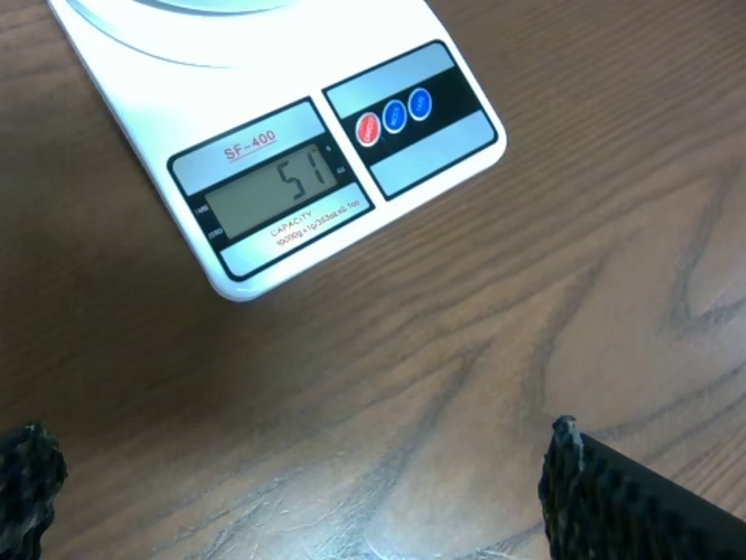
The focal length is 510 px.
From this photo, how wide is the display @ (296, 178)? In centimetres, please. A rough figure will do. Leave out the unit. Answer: 2
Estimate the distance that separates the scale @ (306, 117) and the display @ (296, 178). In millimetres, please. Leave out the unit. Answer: 27
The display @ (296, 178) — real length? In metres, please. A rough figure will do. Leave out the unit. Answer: 0.05
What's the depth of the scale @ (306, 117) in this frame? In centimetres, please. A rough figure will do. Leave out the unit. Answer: 21
